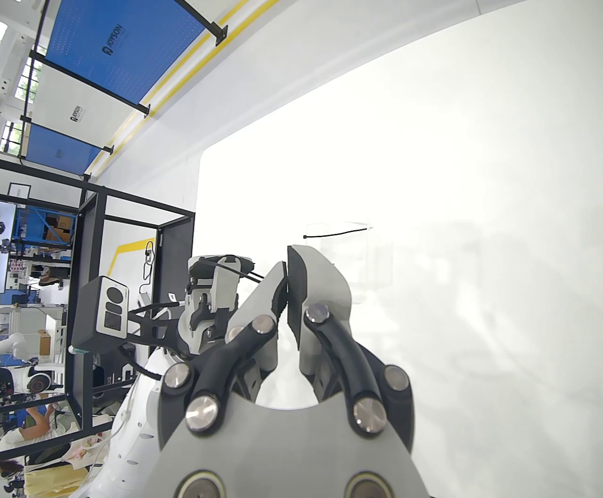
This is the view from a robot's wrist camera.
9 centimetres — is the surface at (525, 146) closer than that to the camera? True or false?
false
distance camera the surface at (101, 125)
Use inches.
114.3
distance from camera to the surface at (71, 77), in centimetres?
208.7
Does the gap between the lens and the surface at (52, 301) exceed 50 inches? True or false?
true
